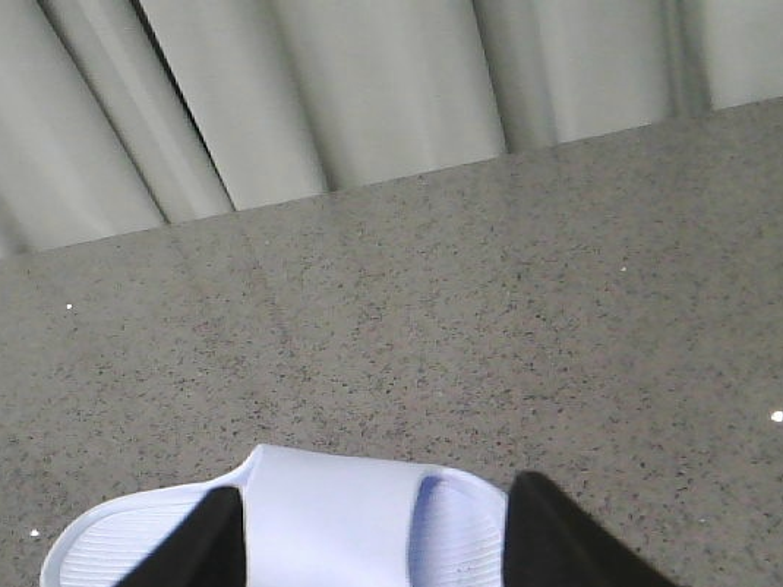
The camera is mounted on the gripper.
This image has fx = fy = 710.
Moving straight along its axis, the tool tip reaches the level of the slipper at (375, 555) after 144 millimeters.
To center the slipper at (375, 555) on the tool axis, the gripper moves 1 millimeter to the right and 115 millimeters down.
